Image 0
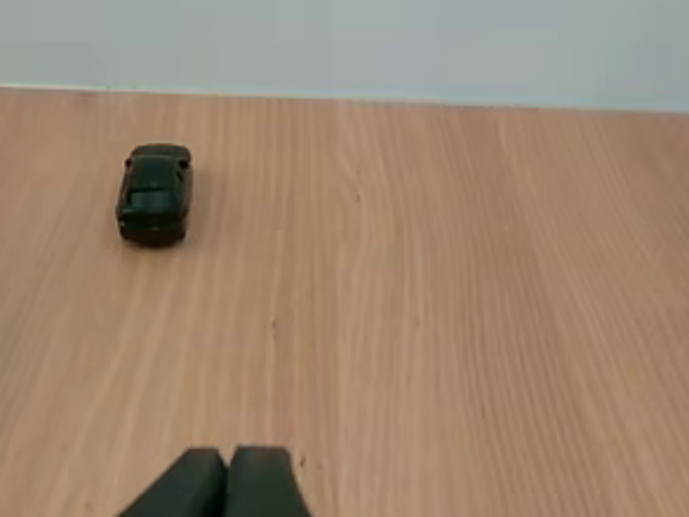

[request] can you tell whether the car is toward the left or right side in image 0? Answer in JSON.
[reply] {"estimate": "left"}
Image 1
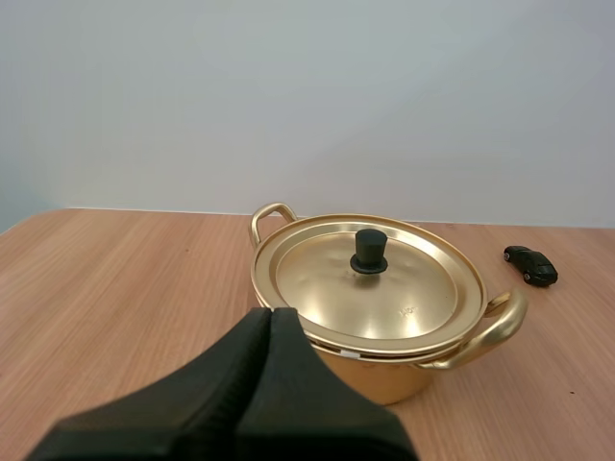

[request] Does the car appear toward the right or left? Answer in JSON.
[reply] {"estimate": "right"}
